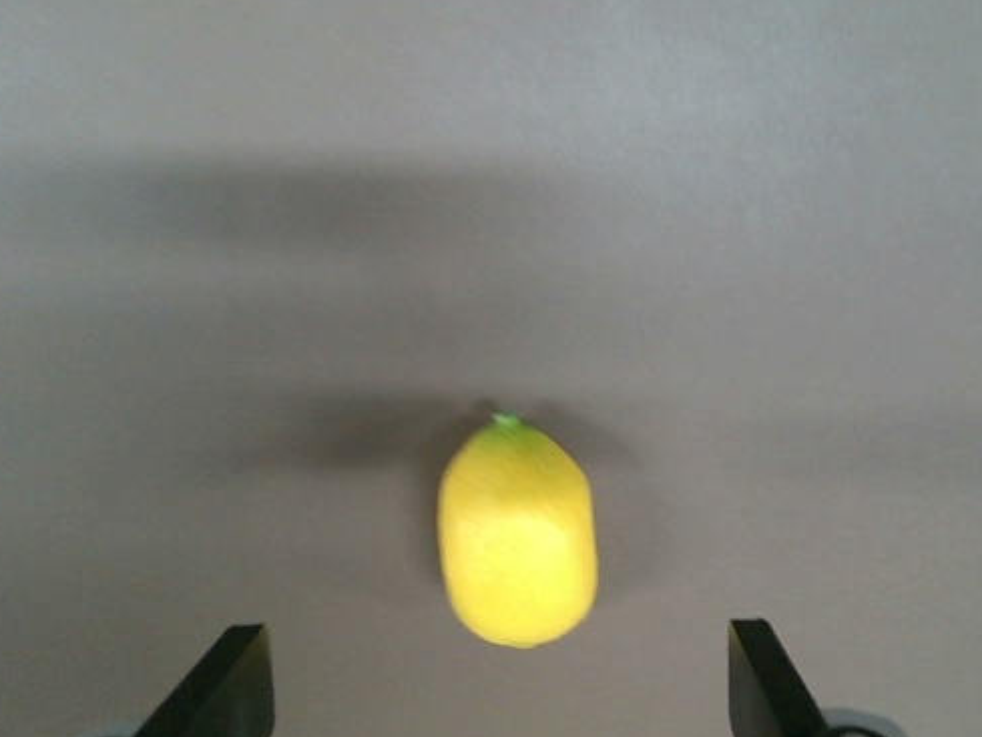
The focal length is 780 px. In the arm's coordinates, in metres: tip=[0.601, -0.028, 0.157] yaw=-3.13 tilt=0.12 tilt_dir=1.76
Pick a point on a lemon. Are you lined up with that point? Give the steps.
Lemon: pixel (515, 535)
Where the gripper would land: (513, 415)
Gap right in the image ≈ 0.001 m
Gap up in the image ≈ -0.029 m
Image right, in the arm's axes = (cos(yaw), sin(yaw)) = (cos(-3.13), sin(-3.13)) = (-1.000, -0.012)
Image up, in the arm's axes = (-sin(yaw), cos(yaw)) = (0.012, -1.000)
Move = gap right × image right + gap up × image up = 0.001 × (-1.000, -0.012) + (-0.029) × (0.012, -1.000) = (-0.001, 0.029) m
Goal = tip + move = (0.601, -0.028) + (-0.001, 0.029) = (0.600, 0.001) m
Distance to move = √((-0.001)² + 0.029²) = 0.029 m
Lined up (within 0.02 m)? 0.029 ≥ 0.02, so no
